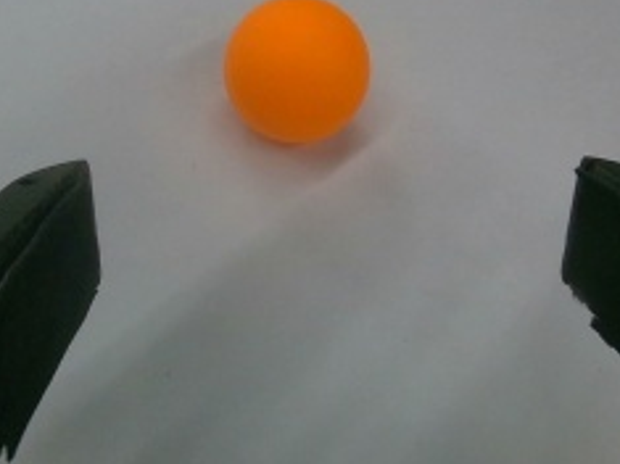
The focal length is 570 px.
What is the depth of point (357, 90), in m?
0.15
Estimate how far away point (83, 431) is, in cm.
11.8
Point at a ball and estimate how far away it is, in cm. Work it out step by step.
Location: (296, 72)
Edge pixels: (225, 71), (370, 71)
Size in the image = 370 − 225 = 145 px
True size ≈ 3.8 cm
Depth = focal length × true size / size in the image = 570 × 3.8 / 145 = 14.9 cm
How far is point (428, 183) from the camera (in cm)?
16.5
